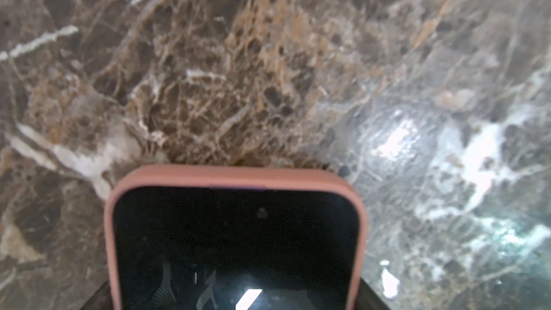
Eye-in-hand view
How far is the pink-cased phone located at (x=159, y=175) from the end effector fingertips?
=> about 49 mm
